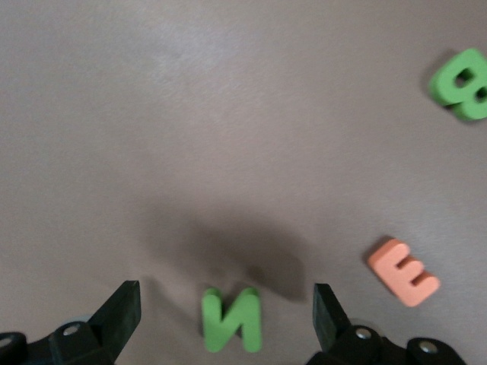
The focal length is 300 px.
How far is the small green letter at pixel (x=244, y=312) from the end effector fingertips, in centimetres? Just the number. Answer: 1.4
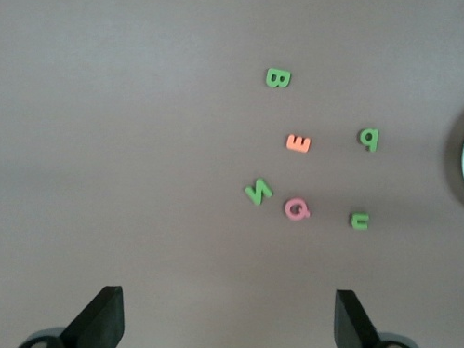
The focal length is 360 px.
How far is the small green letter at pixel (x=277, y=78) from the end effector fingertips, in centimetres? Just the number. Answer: 38.9
